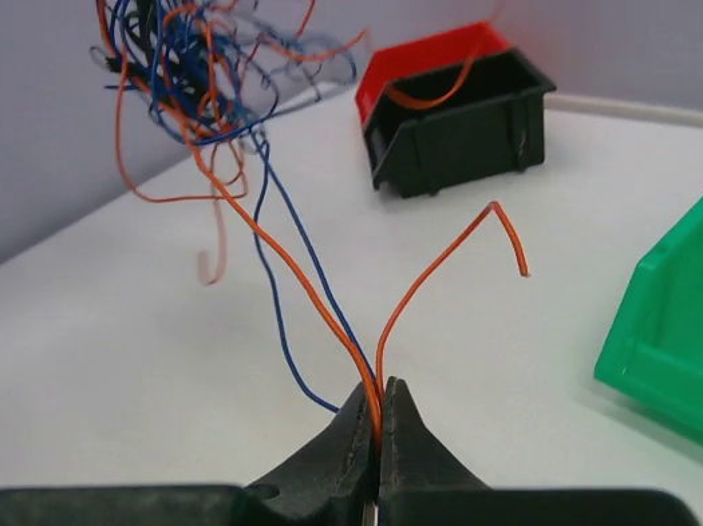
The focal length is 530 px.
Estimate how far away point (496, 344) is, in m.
0.36
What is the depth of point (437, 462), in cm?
8.8
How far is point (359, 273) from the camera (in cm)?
45.1
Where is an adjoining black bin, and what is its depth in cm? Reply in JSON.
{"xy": [484, 133], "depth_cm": 48.5}
